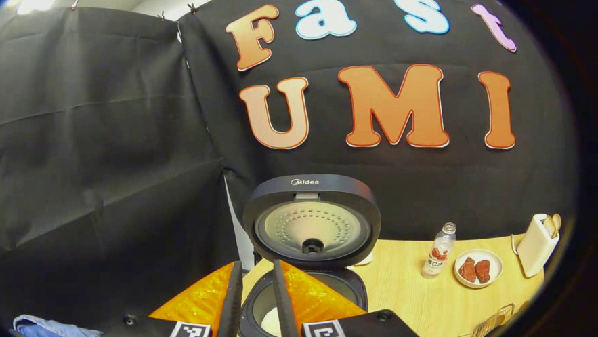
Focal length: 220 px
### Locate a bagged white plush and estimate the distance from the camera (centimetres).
There isn't a bagged white plush in this view.

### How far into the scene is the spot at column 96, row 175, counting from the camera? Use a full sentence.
The distance from the camera to the spot at column 96, row 175 is 47.3 cm.

